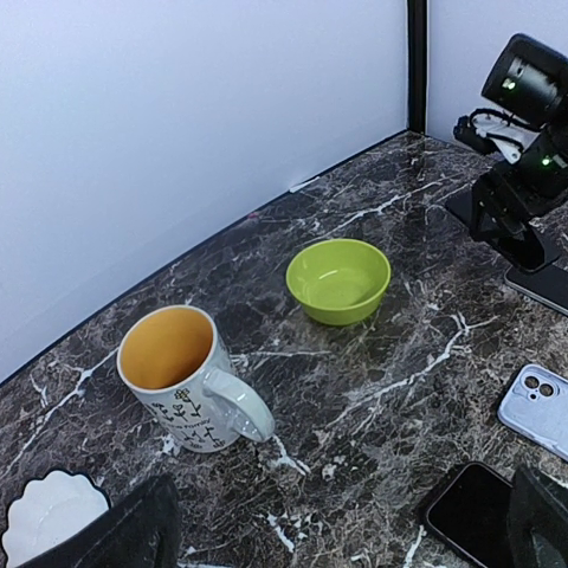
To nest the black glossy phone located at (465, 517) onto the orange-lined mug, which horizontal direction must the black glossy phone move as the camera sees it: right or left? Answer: Left.
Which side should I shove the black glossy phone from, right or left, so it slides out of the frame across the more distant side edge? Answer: Right.
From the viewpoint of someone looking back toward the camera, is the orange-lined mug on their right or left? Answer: Right.
